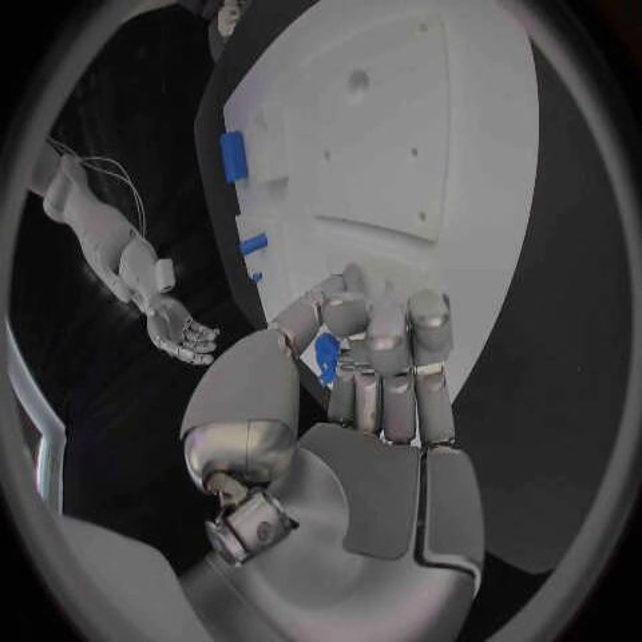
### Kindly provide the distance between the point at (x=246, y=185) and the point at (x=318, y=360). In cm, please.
23.8 cm

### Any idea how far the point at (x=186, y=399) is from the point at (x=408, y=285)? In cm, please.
89.6 cm

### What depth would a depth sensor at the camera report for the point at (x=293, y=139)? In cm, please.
14.0 cm

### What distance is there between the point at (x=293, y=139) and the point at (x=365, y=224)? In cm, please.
10.0 cm

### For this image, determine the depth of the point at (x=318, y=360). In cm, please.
23.7 cm

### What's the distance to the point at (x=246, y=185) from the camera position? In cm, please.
23.7 cm

